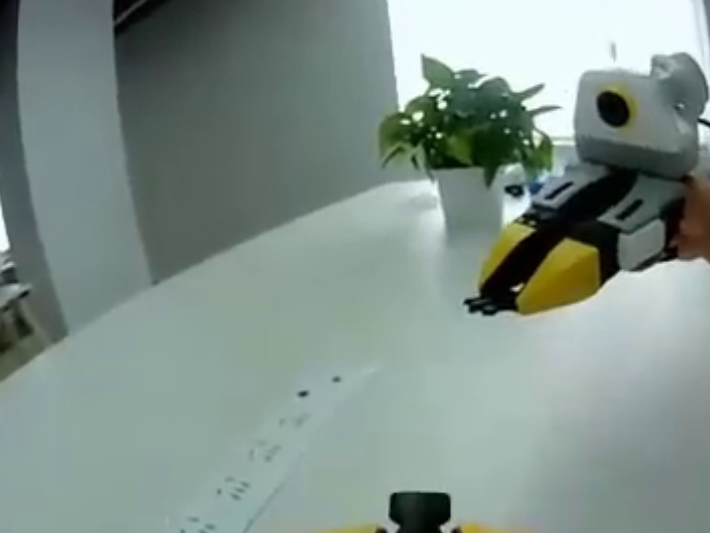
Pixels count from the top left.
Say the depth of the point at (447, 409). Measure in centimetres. around 30.4 cm
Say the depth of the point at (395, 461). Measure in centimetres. around 25.8 cm
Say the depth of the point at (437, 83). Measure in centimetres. around 83.6 cm
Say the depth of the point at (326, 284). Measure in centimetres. around 63.3 cm
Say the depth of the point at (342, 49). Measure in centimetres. around 225.0 cm
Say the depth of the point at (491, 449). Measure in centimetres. around 25.2 cm
